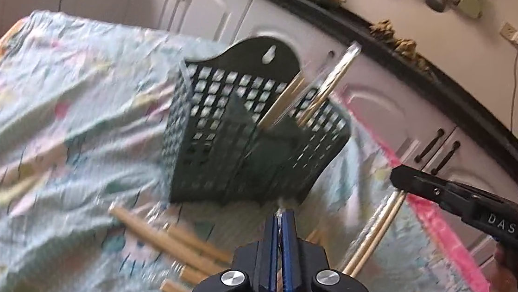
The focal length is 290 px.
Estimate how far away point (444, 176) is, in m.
0.730
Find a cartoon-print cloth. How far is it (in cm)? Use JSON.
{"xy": [67, 113], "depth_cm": 27.7}
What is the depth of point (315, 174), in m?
0.334
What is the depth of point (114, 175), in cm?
25.4
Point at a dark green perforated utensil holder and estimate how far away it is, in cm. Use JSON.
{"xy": [217, 155], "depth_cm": 24.8}
